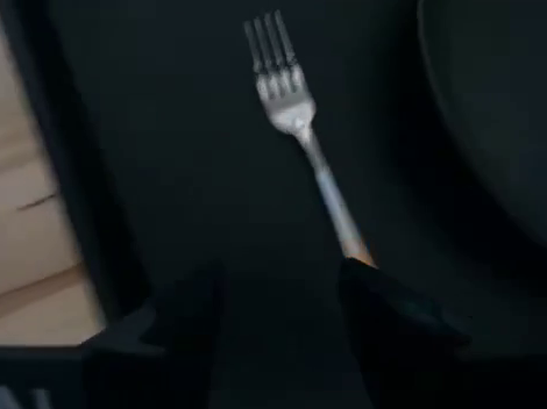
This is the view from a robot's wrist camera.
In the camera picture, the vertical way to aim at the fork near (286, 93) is up.
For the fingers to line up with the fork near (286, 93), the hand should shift 0.7 cm to the right.
